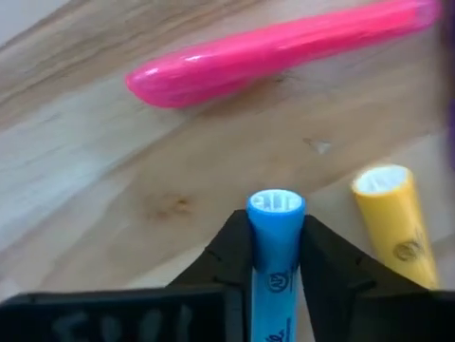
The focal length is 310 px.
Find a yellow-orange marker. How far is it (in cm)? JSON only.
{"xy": [384, 190], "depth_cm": 9.4}
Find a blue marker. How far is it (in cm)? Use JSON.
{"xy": [274, 205], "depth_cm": 9.4}
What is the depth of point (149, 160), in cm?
10.1
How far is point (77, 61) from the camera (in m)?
0.089
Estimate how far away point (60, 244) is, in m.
0.111
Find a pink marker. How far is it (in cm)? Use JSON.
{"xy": [198, 74], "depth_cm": 8.5}
